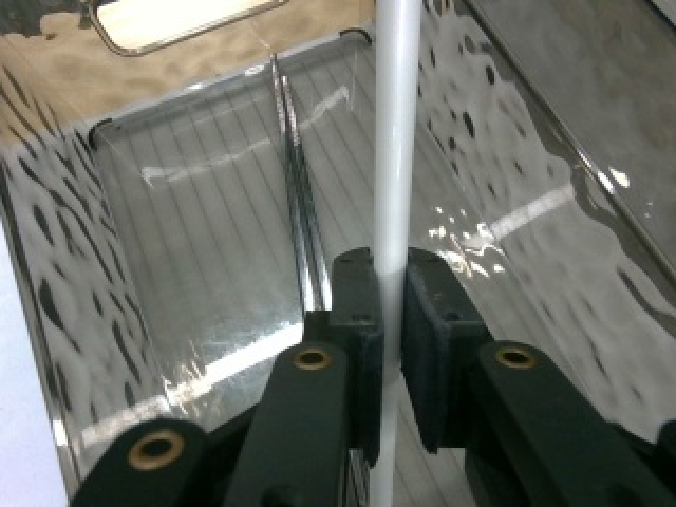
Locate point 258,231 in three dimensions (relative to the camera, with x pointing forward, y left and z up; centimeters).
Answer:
(20.2, 3.5, 1.0)

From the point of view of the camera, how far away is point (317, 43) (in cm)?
23.7

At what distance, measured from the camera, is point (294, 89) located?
0.747ft

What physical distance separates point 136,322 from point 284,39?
152 millimetres

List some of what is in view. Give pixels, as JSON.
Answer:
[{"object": "white rod", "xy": [393, 159]}]

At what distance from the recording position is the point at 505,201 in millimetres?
176

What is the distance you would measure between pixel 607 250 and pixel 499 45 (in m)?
0.071

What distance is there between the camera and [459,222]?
20.0 centimetres

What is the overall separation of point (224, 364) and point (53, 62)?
0.461 ft

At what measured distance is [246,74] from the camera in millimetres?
232

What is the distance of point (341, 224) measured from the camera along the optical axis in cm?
20.2

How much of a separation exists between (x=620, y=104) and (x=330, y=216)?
122 mm

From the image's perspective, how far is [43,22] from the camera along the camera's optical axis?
0.567 feet

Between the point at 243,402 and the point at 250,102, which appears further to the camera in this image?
the point at 250,102

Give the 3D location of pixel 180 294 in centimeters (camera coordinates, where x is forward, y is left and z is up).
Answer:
(19.3, 6.6, -1.7)

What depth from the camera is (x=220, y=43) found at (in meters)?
0.216

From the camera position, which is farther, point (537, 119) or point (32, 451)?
point (32, 451)
